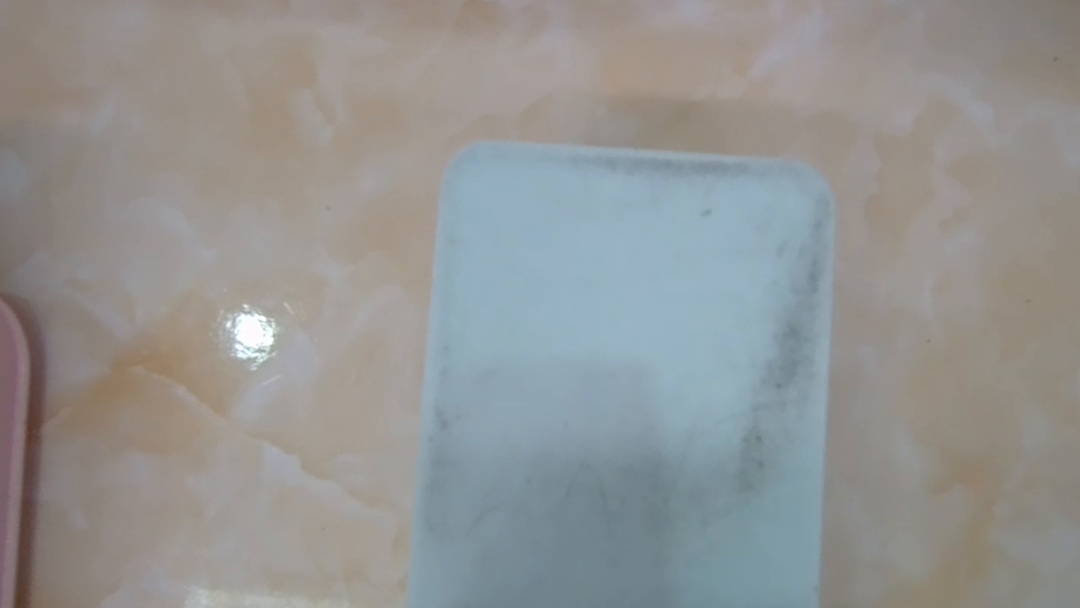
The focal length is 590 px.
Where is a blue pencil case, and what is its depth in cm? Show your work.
Pixel: (632, 360)
Endpoints: (412, 536), (820, 555)
Apparent span = √((820 − 412)² + (555 − 536)²) = 408 px
Physical span ≈ 6.1 cm
Distance = focal length × physical span ÷ apparent span = 590 × 6.1 ÷ 408 = 8.8 cm
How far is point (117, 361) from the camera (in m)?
0.144
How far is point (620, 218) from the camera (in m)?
0.091
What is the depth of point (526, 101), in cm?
14.9
